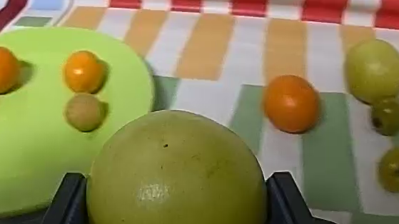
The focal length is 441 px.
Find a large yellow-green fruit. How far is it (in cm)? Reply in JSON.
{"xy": [176, 200], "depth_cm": 9.6}
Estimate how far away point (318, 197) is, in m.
0.258
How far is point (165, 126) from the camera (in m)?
0.107
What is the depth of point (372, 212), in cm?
24.3
